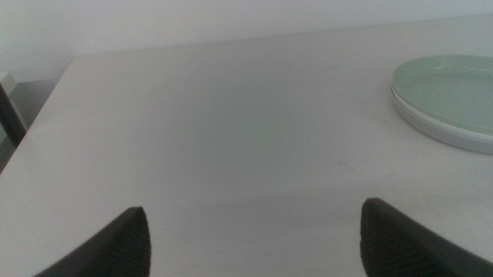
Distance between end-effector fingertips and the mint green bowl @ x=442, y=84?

About 0.409m

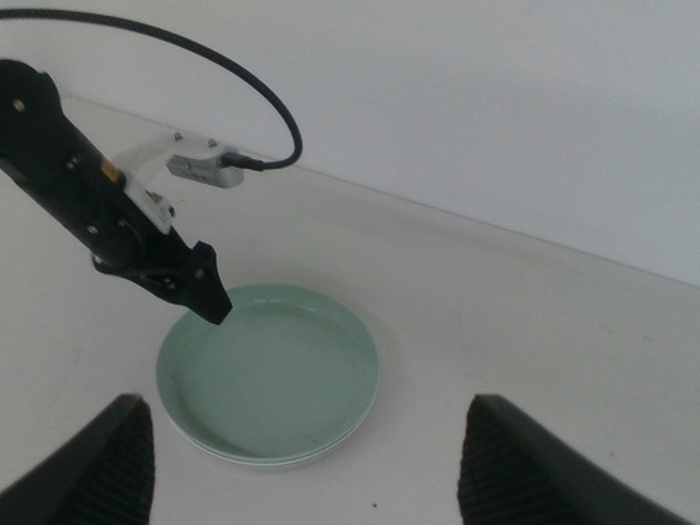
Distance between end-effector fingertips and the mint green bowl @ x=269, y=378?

About 0.440m

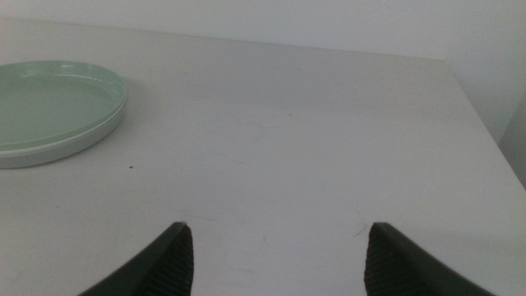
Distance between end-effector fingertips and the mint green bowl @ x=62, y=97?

About 0.393m

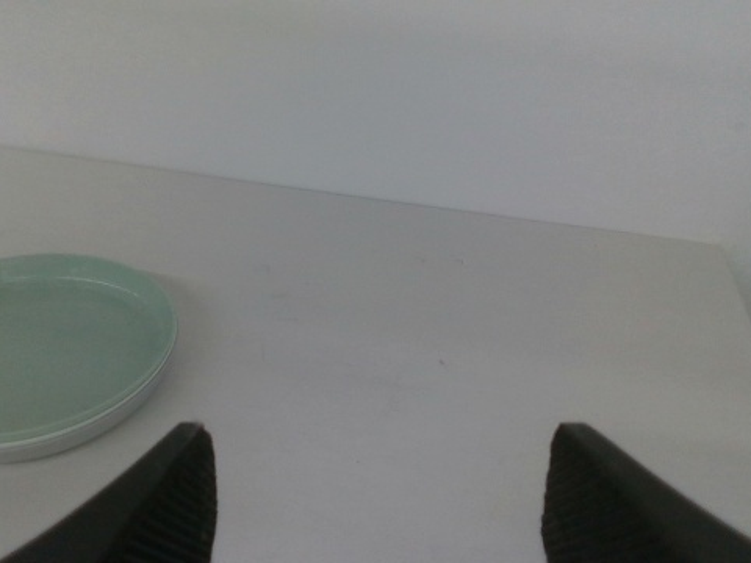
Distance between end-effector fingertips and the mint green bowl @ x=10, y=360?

About 0.411m

